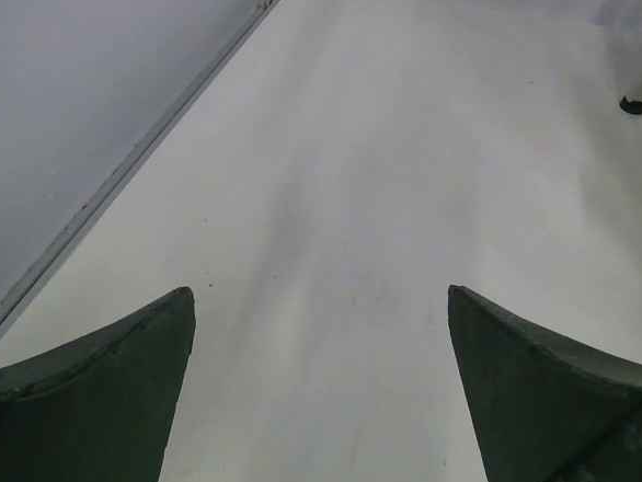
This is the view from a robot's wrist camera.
point x=198, y=471 z-depth: 21 cm
sensor-to-point x=171, y=272 distance: 29 cm
straight-line distance point x=534, y=42 to point x=160, y=373: 52 cm
point x=155, y=379 distance from viewpoint: 11 cm
camera range gap point x=288, y=454 over point x=160, y=373: 10 cm
